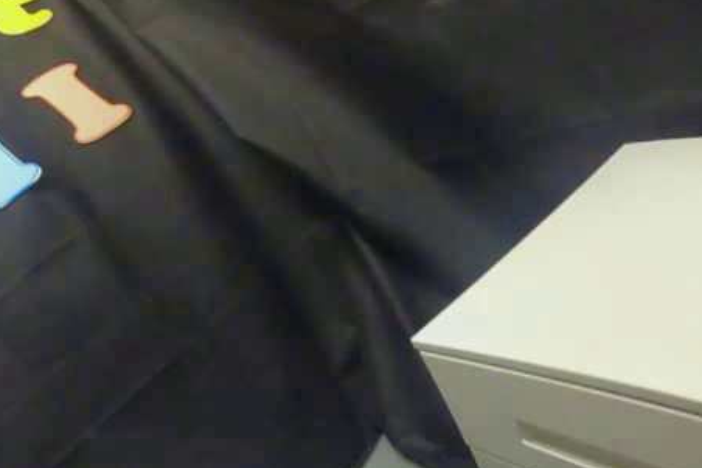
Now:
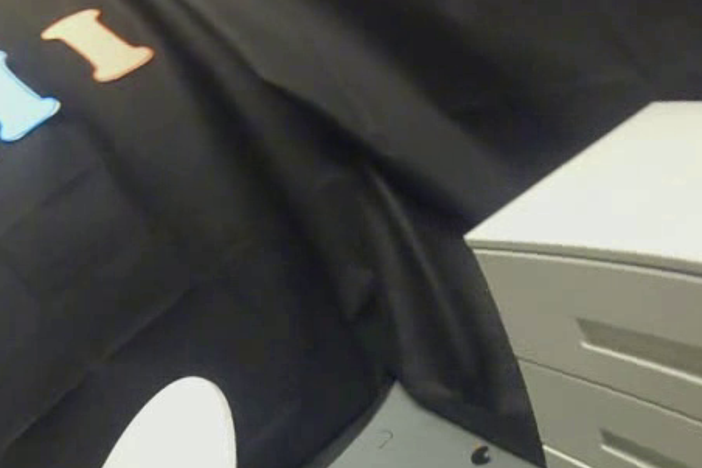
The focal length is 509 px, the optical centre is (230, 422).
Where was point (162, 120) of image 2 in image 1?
[142, 182]
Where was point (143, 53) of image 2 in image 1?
[121, 111]
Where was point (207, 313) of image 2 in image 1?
[195, 377]
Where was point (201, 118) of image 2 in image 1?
[180, 180]
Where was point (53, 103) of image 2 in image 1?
[35, 169]
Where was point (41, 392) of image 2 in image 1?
[37, 457]
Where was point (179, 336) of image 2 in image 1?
[169, 402]
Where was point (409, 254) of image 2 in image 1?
[388, 308]
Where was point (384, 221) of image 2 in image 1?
[363, 276]
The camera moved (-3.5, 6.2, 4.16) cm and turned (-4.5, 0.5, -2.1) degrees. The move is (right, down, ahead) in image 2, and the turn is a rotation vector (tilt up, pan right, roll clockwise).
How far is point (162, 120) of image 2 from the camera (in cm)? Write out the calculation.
Same point in image 1: (142, 182)
Lens distortion: too large to triangulate
Depth by eye ≈ 96.7 cm
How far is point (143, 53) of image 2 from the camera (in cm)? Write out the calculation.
Same point in image 1: (121, 111)
Lens distortion: too large to triangulate
Depth by eye ≈ 90.0 cm
